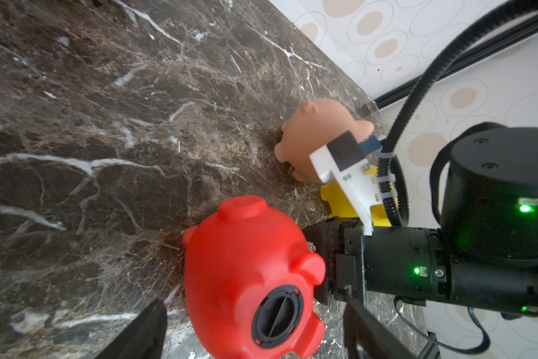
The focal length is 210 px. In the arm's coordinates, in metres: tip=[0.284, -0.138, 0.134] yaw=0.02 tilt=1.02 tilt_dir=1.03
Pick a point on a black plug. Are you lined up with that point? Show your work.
Black plug: pixel (276, 316)
Going straight down, the gripper lands at: (211, 303)
Offset right in the image ~ 0.036 m
Offset up in the image ~ -0.008 m
Image right, in the arm's axes = (cos(yaw), sin(yaw)) = (cos(0.02), sin(0.02)) = (1.000, 0.020)
Image up, in the arm's axes = (-sin(yaw), cos(yaw)) = (-0.020, 1.000)
Move = offset right * image right + offset up * image up = 0.036 * (1.000, 0.020) + (-0.008) * (-0.020, 1.000) = (0.036, -0.007) m
Goal = tip + move = (0.284, -0.138) + (0.036, -0.007) = (0.320, -0.145) m
Distance to move = sqrt(0.036**2 + (-0.007)**2) = 0.037 m
Lined up (within 0.02 m)? 0.037 >= 0.02, so no
